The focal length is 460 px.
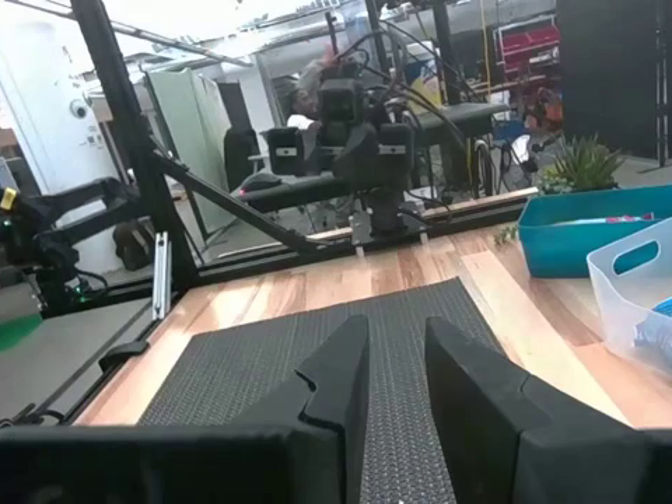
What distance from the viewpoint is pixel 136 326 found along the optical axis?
2.250 feet

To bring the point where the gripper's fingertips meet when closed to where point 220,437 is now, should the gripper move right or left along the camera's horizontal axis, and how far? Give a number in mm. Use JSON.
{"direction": "left", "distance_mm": 24}

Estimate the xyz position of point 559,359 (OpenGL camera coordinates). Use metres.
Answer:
(0.191, -0.092, -0.380)

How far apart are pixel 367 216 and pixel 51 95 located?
406.3 centimetres

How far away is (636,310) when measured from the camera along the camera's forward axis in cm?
33.3

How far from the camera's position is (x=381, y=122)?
2.065ft

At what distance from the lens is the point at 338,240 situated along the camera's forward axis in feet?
2.540

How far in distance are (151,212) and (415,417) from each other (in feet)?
1.901

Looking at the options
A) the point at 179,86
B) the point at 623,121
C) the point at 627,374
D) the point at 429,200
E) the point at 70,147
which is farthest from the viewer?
the point at 179,86

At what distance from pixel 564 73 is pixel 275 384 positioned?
4483mm

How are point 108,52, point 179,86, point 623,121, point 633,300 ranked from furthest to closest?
point 179,86, point 623,121, point 108,52, point 633,300

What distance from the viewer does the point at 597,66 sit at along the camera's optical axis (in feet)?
12.196

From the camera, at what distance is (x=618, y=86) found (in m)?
3.610

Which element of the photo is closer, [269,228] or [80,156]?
[269,228]

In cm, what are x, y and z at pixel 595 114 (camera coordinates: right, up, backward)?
(225.3, 119.6, -384.5)

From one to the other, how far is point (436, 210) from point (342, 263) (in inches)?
8.33

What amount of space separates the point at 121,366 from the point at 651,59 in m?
4.169

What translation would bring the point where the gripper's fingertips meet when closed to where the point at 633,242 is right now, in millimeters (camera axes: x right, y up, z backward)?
(243, 27, -274)

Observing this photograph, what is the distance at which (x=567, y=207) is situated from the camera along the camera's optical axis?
582 mm

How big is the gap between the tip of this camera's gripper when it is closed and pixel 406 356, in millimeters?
348

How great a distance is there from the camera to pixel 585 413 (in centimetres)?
6.0

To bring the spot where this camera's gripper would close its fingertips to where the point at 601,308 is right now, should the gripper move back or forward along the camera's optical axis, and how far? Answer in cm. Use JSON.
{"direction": "forward", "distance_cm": 26.3}

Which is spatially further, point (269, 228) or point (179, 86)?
point (179, 86)

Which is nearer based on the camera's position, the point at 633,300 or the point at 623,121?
the point at 633,300

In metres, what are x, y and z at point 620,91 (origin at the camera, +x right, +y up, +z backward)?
(2.323, 1.307, -3.602)

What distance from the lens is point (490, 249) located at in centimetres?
64.4

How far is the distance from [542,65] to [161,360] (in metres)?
4.523
